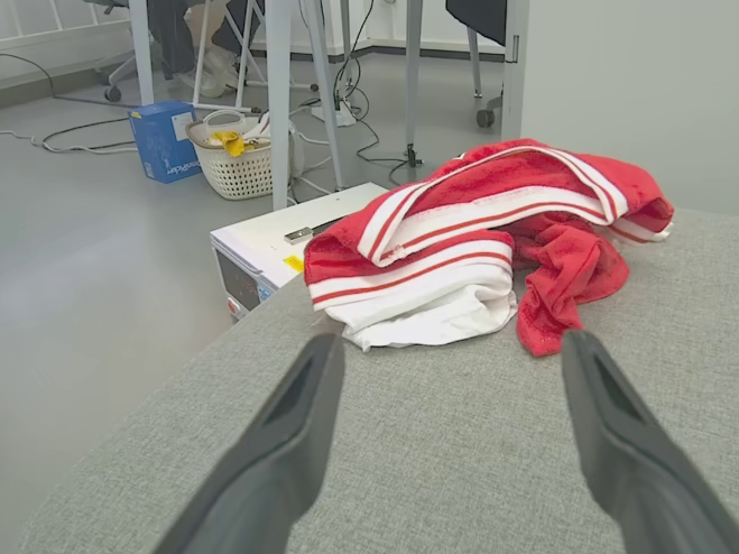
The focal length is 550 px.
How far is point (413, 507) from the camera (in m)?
0.23
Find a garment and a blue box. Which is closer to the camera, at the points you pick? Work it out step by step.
Garment: pixel (528, 203), depth ≈ 32.4 cm
Blue box: pixel (159, 121), depth ≈ 137.7 cm
Depths: 32.4 < 137.7
Closer to the camera: garment
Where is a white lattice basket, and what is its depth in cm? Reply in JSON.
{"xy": [239, 175], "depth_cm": 129.4}
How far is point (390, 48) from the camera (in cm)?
282.7
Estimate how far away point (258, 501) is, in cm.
7.3
